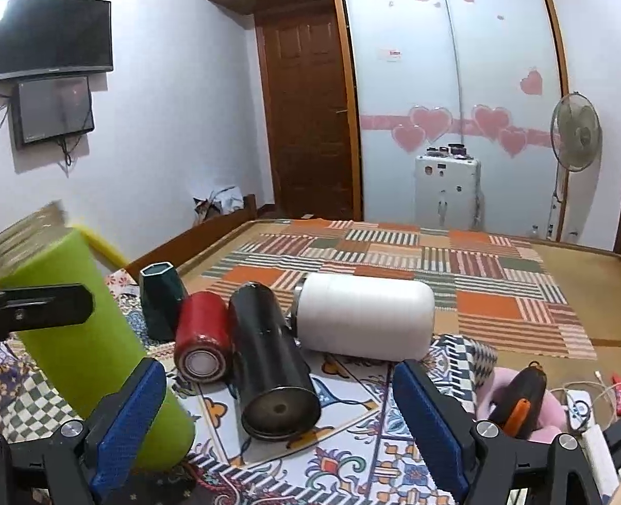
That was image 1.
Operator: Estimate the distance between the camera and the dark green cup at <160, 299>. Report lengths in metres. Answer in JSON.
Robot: {"value_m": 0.361}
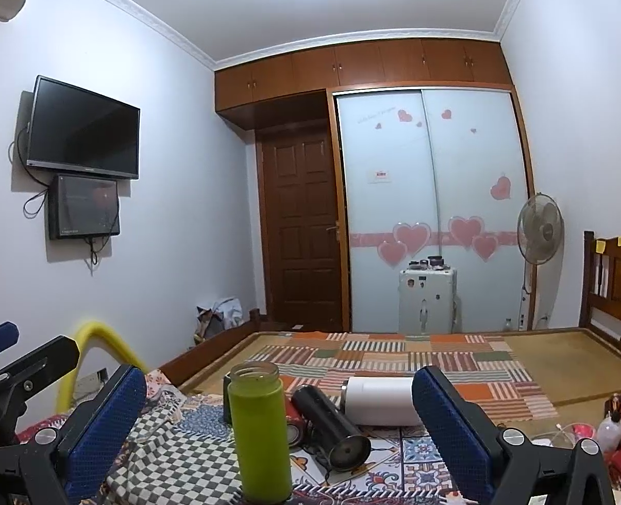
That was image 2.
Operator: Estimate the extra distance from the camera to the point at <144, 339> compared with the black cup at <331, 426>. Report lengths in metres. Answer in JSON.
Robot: {"value_m": 1.234}
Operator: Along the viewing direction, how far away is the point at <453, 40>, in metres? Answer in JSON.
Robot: {"value_m": 2.020}
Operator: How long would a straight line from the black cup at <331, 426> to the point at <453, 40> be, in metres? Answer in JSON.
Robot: {"value_m": 2.849}
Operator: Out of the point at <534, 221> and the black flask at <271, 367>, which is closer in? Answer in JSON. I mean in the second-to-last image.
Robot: {"value": "black flask at <271, 367>"}
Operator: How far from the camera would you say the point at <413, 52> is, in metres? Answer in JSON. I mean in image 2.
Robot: {"value_m": 2.118}
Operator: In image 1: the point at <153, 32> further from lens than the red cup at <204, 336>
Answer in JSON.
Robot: {"value": true}
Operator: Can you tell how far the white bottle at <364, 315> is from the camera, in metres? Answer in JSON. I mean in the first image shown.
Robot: {"value_m": 0.287}
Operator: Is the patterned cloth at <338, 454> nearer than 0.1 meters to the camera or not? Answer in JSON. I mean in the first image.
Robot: {"value": false}
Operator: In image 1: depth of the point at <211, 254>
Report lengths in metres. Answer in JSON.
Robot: {"value_m": 1.173}
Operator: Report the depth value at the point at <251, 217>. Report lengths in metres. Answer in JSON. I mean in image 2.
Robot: {"value_m": 3.234}
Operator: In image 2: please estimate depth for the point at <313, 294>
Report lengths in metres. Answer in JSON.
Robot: {"value_m": 3.110}
